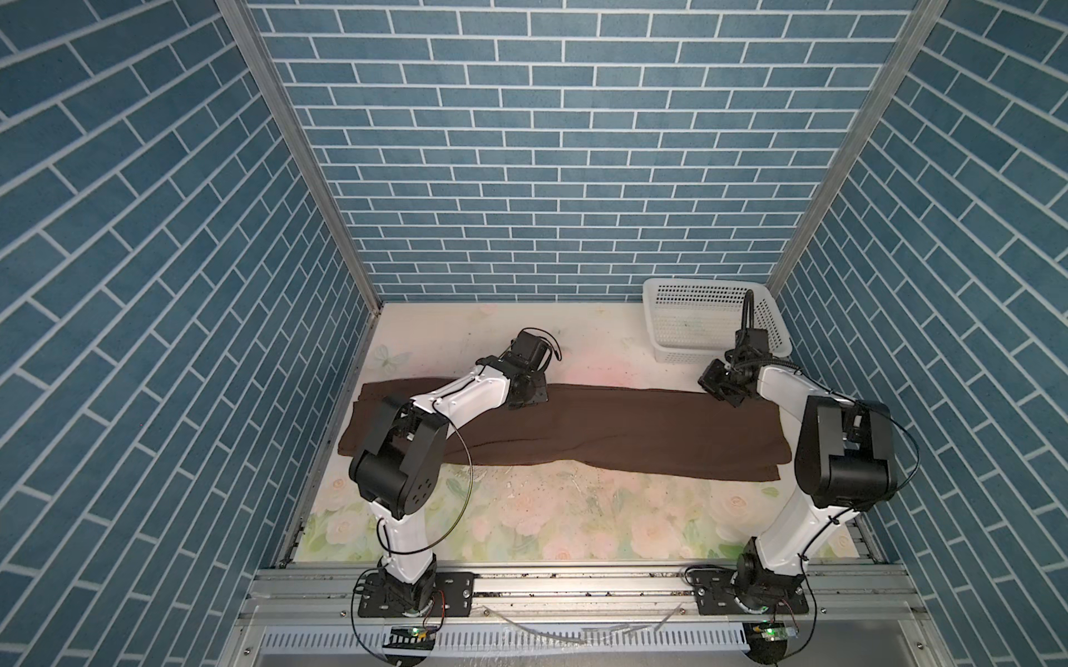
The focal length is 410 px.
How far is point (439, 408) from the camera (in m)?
0.537
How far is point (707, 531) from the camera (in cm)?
83.5
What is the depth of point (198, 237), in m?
0.646
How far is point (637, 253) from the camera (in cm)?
112.8
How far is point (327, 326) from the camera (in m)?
1.018
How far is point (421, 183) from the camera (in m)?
0.973
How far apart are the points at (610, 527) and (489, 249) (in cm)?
75.3
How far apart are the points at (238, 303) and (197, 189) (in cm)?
19.0
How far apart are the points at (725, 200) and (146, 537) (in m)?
1.242
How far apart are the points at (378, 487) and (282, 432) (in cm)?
49.3
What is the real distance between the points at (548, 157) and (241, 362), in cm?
73.3
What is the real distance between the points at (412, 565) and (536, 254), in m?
0.790
